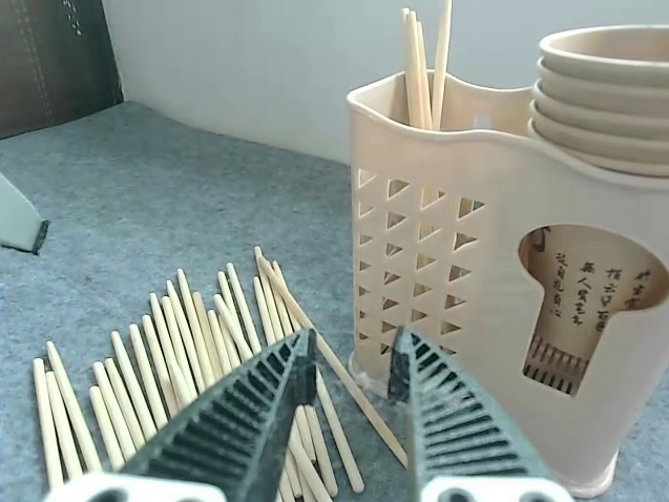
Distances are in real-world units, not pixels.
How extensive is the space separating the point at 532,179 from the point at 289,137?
451 mm

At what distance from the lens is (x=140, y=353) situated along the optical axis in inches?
11.23

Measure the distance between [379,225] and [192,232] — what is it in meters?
0.248

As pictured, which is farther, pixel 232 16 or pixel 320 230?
pixel 232 16

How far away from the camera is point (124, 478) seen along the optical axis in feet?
0.243

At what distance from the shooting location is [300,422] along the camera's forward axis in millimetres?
244

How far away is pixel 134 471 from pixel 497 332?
6.24 inches

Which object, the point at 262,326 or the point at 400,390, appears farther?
the point at 262,326

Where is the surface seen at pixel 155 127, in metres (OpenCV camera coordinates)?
(-0.239, -0.166, 0.645)

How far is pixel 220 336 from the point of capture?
297 millimetres

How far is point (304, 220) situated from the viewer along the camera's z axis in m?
0.431

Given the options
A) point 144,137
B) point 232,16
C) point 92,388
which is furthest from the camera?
point 144,137

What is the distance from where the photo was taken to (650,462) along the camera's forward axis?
228mm

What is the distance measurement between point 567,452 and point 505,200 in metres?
0.122

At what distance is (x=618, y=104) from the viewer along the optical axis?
5.27 inches

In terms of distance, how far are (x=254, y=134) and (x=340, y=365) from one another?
40.9 cm

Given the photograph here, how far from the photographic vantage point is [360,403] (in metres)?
0.255

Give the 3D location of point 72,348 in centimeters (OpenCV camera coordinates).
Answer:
(-16.0, 5.9, 29.5)

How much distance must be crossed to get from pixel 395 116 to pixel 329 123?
322mm

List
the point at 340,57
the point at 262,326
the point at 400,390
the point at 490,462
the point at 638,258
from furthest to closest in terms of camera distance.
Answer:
1. the point at 340,57
2. the point at 262,326
3. the point at 638,258
4. the point at 400,390
5. the point at 490,462

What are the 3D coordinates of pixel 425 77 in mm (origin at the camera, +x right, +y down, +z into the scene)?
(44, -85, 230)

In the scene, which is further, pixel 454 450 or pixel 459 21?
pixel 459 21

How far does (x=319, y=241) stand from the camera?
0.401m
